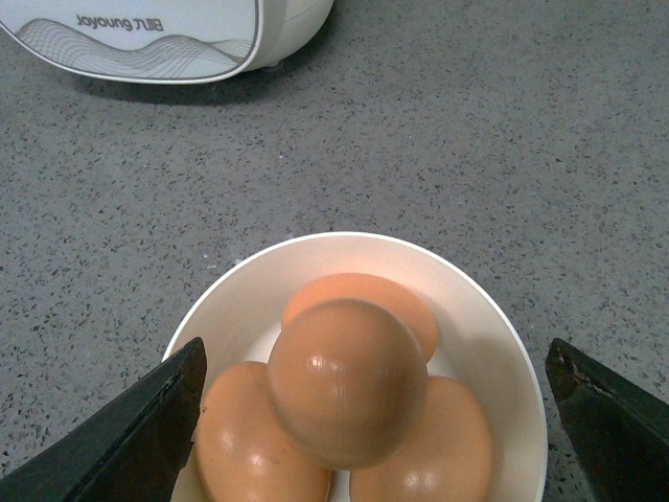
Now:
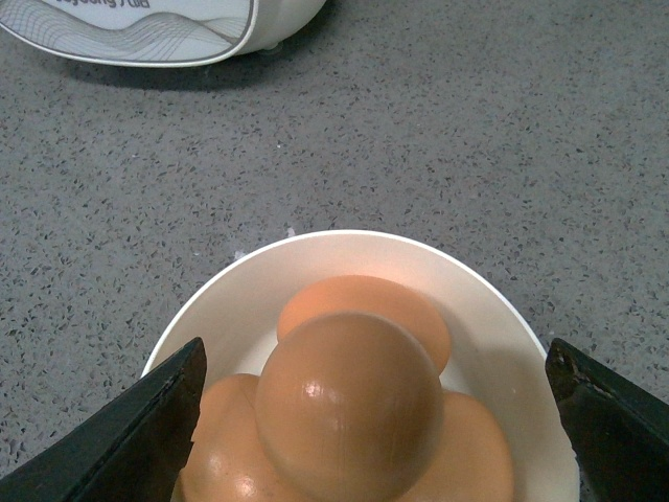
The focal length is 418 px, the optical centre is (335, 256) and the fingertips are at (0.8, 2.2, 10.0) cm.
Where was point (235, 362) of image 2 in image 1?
[243, 352]
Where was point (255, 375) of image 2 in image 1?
[262, 362]
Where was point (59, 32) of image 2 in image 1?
[78, 53]
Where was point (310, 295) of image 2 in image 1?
[311, 290]
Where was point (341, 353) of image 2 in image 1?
[340, 331]
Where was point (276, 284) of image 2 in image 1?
[279, 283]
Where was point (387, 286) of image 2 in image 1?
[380, 282]
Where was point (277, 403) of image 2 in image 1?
[285, 374]
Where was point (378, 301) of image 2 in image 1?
[372, 294]
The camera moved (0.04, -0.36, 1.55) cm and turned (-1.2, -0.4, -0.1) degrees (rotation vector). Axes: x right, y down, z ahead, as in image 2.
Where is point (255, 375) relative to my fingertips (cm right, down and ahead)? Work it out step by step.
Same point in image 1: (262, 362)
Lens distortion: small
Without the rotation = (262, 362) rotated by (1.2, 0.4, 0.1) degrees = (265, 352)
Parallax in y = 352 - 375 = -23 px
Pixels from centre = 352 - 256 = 96 px
Depth = (focal length · move down - pixels from centre · move ahead) / parallax = (418 · (-0.36) - 96 · 1.55) / (-23) = (-150.48 - 148.8) / (-23) = -299.28 / (-23) = 13.0 cm
Right of the camera = (x - centre x) · depth / focal length = (255 - 335) · 13.0 / 418 = -2.5 cm
Down from the camera = (y - centre y) · depth / focal length = (375 - 256) · 13.0 / 418 = 3.7 cm
From the fingertips = (right, down, depth) - fingertips = (-2.5, 3.7, 13.0) - (0.8, 2.2, 10.0) = (-3.3, 1.5, 3.0) cm
Between the fingers? no
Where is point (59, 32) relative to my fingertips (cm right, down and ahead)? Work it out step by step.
Same point in image 1: (78, 53)
Lens distortion: small
Without the rotation = (78, 53) rotated by (1.2, 0.4, 0.1) degrees = (80, 43)
Parallax in x = 80 - 59 = 21 px
Pixels from centre = 80 - 335 = -255 px
Depth = (focal length · move right - pixels from centre · move ahead) / parallax = (418 · 0.04 - (-255) · 1.55) / 21 = (16.72 - (-395.25)) / 21 = 411.97 / 21 = 19.6 cm
Right of the camera ≈ -13.1 cm
Down from the camera ≈ -10.6 cm
From the fingertips = (right, down, depth) - fingertips = (-13.1, -10.6, 19.6) - (0.8, 2.2, 10.0) = (-13.9, -12.8, 9.6) cm
Between the fingers? no
